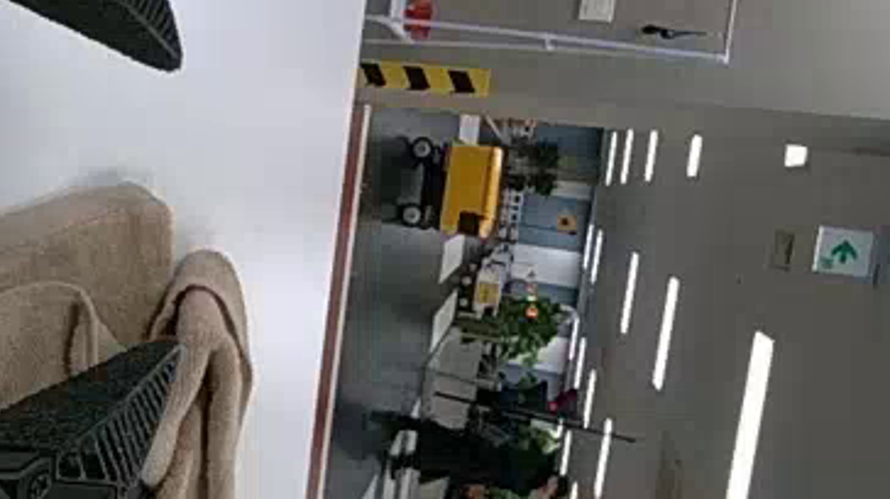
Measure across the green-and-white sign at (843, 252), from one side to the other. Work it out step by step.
Physical size ≈ 21.7 cm
Edges: (841, 275), (846, 232)
Size in the image = sqrt((846 - 841)^2 + (275 - 232)^2) = 43 px
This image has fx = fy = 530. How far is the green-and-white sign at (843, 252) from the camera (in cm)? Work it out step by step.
Distance from the camera = focal length * physical size / size in the image = 530 * 21.7 / 43 = 267.5 cm
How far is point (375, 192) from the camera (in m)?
3.625
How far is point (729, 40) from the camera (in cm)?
173.2
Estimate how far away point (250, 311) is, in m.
0.519
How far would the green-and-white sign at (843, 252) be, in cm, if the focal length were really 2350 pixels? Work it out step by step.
Distance from the camera = focal length * physical size / size in the image = 2350 * 21.7 / 43 = 1185.9 cm
